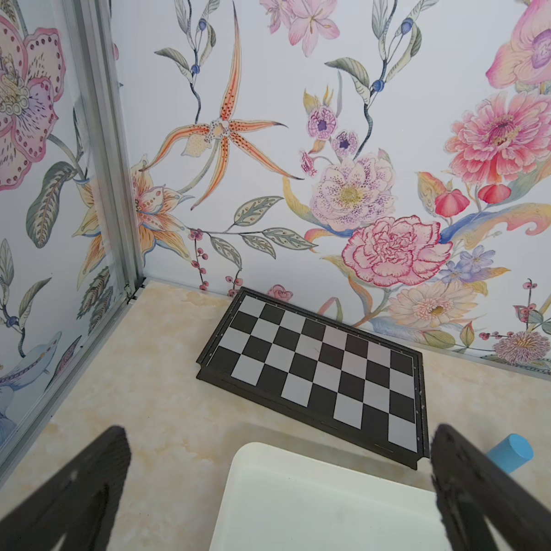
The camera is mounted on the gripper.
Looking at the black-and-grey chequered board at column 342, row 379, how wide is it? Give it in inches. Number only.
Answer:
6.3
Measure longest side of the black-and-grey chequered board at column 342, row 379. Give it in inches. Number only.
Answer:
12.2
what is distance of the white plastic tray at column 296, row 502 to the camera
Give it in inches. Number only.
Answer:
13.7
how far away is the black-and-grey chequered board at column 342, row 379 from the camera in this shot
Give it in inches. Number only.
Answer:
17.1
